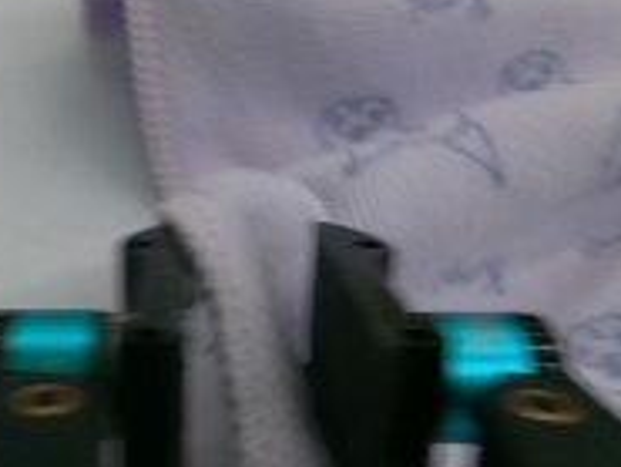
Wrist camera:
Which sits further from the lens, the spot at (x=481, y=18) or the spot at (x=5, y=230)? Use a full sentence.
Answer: In this photo, of the spot at (x=5, y=230) and the spot at (x=481, y=18), the more distant one is the spot at (x=481, y=18).
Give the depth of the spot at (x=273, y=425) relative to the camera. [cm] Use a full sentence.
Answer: The camera is separated from the spot at (x=273, y=425) by 9.5 cm.
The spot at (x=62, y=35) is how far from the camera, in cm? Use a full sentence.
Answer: The camera's distance to the spot at (x=62, y=35) comes out to 17.7 cm.
